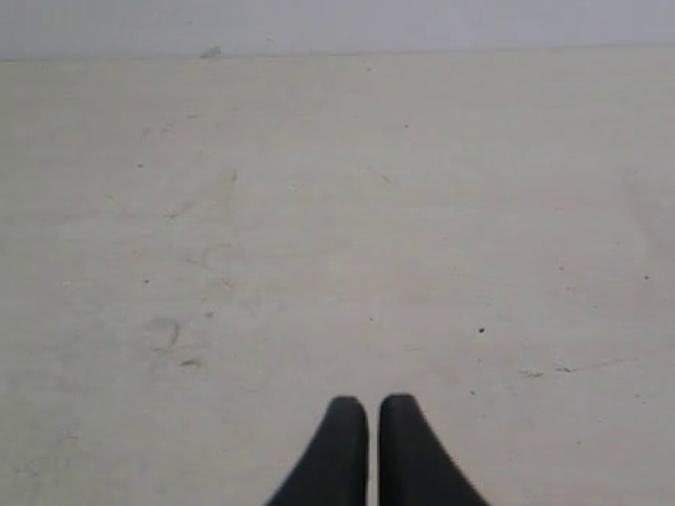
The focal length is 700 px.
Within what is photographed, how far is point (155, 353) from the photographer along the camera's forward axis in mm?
373

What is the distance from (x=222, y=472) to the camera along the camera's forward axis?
0.31 m

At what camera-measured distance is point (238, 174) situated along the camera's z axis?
0.51 m

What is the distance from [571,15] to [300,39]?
0.24 m

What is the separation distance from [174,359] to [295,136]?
23.4 cm

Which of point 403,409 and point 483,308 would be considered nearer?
point 403,409

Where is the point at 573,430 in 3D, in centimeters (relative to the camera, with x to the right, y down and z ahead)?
(10.4, 7.8, 30.7)

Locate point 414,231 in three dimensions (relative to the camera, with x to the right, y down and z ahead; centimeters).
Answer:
(4.8, -1.3, 43.5)

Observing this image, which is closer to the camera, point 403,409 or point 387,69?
point 403,409

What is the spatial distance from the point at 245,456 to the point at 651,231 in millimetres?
267

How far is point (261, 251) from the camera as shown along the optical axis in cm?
43.3

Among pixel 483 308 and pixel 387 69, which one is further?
pixel 387 69

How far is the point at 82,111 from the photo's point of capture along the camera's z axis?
0.61 meters

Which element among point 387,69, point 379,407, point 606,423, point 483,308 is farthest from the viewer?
point 387,69

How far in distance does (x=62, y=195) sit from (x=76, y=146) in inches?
2.82

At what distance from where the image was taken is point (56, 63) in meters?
0.70

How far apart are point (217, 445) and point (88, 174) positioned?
0.916ft

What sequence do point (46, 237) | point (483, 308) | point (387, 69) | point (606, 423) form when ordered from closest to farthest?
1. point (606, 423)
2. point (483, 308)
3. point (46, 237)
4. point (387, 69)

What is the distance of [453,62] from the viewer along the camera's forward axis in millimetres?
633

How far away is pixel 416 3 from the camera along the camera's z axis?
2.054ft

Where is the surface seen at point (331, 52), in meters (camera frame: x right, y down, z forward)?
(-0.005, -0.188, 0.666)

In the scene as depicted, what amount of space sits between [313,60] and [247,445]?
1.421 feet

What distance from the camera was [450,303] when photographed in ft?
1.25
